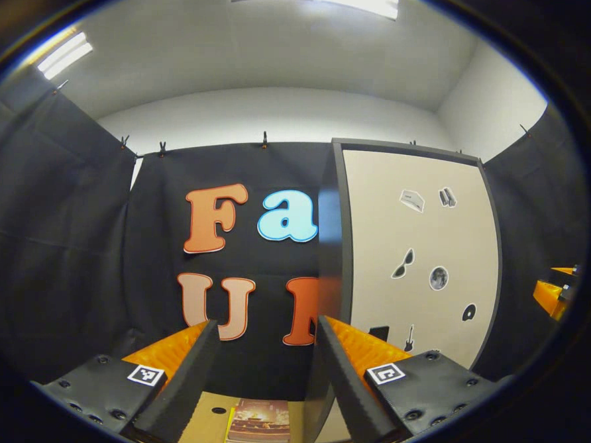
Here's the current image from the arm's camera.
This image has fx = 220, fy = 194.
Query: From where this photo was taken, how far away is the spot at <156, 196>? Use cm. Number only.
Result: 79.1
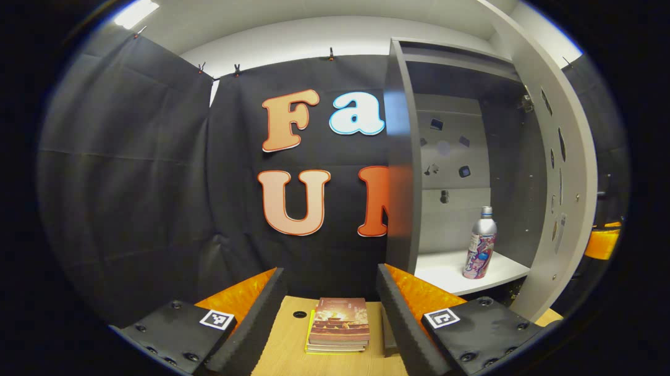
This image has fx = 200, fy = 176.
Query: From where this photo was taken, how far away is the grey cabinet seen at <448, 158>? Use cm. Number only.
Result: 58.7
